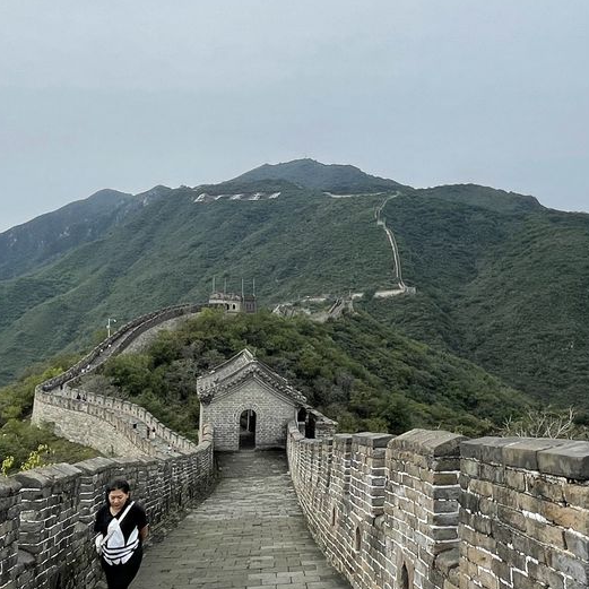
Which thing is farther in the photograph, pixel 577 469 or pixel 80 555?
pixel 80 555

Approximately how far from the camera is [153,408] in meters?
28.1

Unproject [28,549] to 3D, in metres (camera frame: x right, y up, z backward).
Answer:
(-2.05, -1.98, -5.22)

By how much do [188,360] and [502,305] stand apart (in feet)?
157

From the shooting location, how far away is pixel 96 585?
681cm

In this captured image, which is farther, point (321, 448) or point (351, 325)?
point (351, 325)

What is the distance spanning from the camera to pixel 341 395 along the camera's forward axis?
31254 mm

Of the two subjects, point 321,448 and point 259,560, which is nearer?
point 259,560

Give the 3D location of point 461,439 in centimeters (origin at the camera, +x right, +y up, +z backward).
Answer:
(100, -86, -394)

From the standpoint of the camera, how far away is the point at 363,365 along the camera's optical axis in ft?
129

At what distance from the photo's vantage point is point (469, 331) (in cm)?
6743

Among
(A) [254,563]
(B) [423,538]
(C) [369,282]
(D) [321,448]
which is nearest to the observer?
(B) [423,538]

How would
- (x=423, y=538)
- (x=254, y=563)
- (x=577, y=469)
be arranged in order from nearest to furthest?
(x=577, y=469)
(x=423, y=538)
(x=254, y=563)

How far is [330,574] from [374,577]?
178 centimetres

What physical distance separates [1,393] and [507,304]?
5180cm

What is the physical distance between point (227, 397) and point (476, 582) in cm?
2126

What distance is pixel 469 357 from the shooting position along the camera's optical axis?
61.7 metres

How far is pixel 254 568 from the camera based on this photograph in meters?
7.73

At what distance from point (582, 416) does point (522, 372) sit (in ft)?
52.9

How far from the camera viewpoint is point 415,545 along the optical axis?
4382mm

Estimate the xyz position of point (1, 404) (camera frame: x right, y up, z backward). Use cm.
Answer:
(-1534, -576, -3540)

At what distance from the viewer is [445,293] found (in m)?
78.5

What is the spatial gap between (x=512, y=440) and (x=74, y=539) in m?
4.59
